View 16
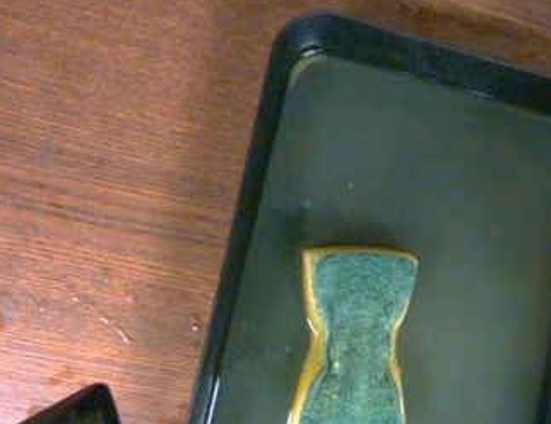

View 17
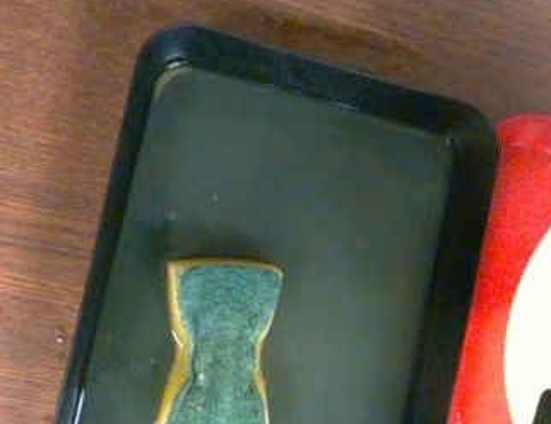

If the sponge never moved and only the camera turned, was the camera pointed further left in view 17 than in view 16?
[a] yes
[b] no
[b]
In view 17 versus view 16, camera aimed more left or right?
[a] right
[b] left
[a]
